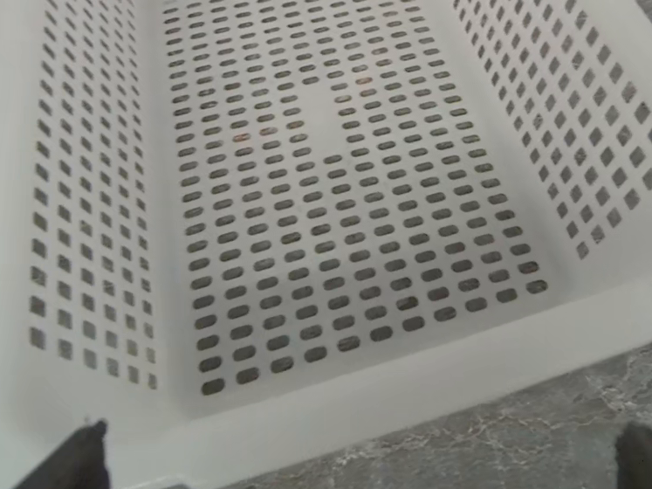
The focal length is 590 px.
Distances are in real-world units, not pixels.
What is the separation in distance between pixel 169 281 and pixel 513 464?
17.2 centimetres

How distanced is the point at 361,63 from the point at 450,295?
0.483 feet

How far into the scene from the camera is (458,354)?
17.8cm

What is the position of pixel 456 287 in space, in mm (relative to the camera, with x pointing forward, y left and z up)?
(288, -64, -17)

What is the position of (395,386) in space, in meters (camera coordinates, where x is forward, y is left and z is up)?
(0.177, -0.021, -0.036)

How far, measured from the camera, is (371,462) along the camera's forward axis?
26.9 cm

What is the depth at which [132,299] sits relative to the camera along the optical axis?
0.867ft

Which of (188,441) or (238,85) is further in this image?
(238,85)

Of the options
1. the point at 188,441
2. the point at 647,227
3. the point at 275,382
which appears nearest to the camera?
the point at 188,441

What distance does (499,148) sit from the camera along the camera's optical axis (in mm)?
317

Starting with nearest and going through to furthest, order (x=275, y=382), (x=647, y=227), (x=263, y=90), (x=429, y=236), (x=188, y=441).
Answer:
(x=188, y=441)
(x=647, y=227)
(x=275, y=382)
(x=429, y=236)
(x=263, y=90)

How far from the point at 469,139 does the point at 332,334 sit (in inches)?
5.07

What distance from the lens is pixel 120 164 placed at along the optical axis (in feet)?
0.951

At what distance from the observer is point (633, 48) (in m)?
0.221

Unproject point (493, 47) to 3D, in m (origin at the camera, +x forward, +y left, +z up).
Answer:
(0.315, -0.096, 0.105)

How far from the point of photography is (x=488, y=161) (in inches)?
12.45

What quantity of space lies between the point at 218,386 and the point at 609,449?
0.170 meters

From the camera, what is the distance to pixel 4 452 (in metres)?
0.176

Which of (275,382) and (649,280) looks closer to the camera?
(649,280)

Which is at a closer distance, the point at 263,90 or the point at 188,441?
the point at 188,441

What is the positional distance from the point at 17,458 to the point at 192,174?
174mm

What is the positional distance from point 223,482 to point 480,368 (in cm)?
7.6

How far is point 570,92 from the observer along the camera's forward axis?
263 millimetres
